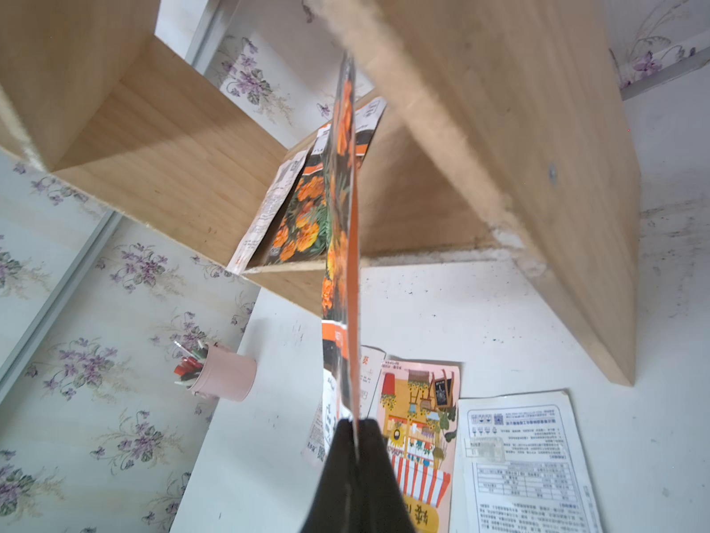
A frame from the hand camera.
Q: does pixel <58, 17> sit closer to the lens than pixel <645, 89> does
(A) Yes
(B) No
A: A
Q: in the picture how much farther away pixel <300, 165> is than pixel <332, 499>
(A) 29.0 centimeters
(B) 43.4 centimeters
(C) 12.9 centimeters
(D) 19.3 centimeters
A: A
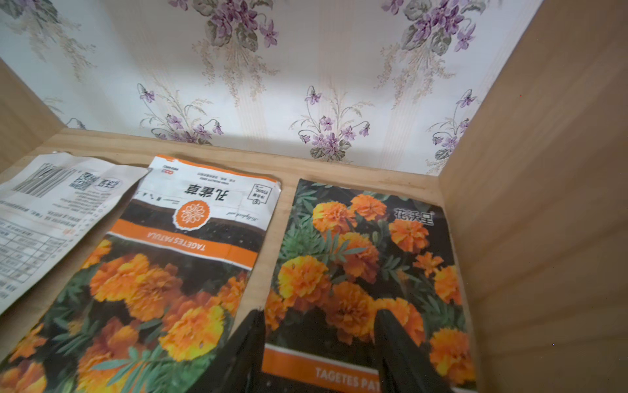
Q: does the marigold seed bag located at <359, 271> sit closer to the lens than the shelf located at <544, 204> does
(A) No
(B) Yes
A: A
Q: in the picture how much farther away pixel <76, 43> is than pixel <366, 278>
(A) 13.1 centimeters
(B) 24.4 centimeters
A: A
